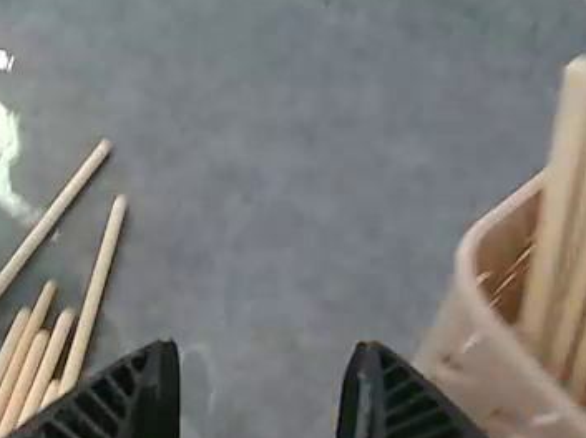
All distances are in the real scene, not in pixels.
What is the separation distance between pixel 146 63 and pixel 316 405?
0.187 m

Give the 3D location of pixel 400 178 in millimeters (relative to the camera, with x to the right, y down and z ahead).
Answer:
(49, -19, 346)

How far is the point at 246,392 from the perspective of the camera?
287 mm

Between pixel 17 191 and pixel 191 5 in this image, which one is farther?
pixel 191 5

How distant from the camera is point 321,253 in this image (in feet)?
1.053

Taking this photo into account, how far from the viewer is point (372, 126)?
1.180ft

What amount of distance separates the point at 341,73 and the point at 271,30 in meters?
0.044

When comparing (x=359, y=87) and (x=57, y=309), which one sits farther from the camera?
(x=359, y=87)

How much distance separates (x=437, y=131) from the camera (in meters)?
0.362

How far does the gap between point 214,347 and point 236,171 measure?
8.5cm

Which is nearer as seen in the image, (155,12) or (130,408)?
(130,408)

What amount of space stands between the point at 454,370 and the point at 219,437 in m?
0.128

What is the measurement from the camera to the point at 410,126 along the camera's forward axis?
0.362 m

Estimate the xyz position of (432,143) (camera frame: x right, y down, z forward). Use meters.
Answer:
(0.065, -0.036, 0.358)

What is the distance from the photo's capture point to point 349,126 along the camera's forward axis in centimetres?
35.8

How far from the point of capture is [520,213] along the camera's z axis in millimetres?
174

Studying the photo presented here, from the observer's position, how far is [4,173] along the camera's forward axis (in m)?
0.326
